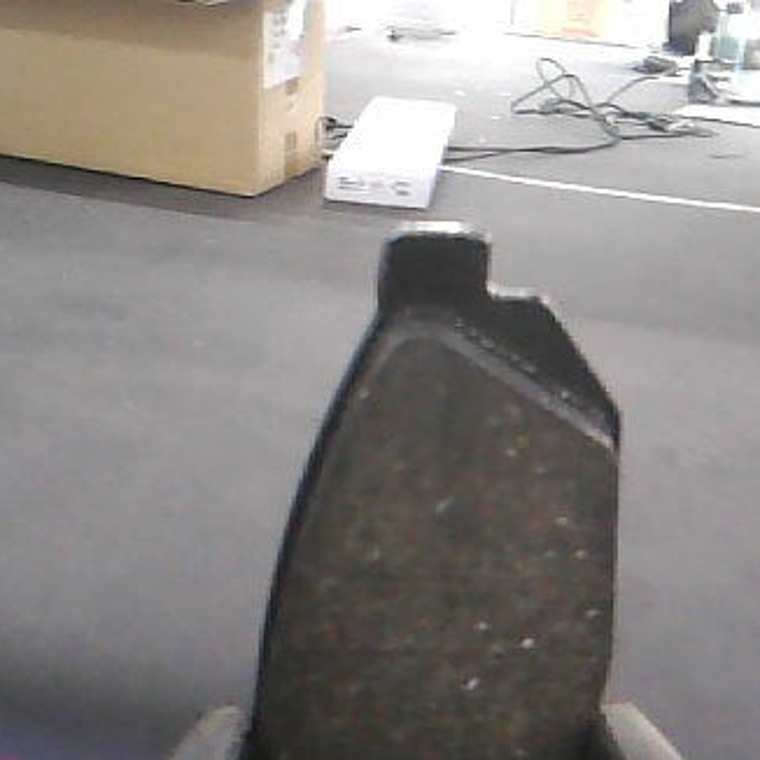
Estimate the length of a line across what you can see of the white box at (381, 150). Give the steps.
True size ≈ 14.1 cm
Endpoints: (341, 146), (440, 156)
Size in pixels = √((440 - 341)² + (156 - 146)²) = 100 px
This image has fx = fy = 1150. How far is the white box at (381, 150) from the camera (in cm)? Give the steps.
Distance = focal length · true size / size in pixels = 1150 · 14.1 / 100 = 162.2 cm
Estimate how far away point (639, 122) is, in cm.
234.5
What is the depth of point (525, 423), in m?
0.12
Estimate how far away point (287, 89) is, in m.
1.55
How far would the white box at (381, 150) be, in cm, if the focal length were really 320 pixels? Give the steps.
Distance = focal length · true size / size in pixels = 320 · 14.1 / 100 = 45.1 cm
